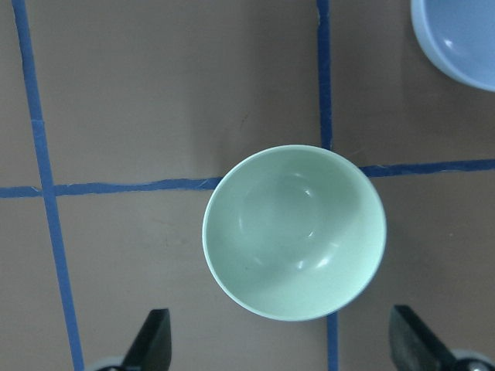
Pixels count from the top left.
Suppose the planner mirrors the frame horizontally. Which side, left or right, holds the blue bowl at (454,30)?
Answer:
Left.
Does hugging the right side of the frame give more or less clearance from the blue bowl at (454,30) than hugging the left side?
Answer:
Less.
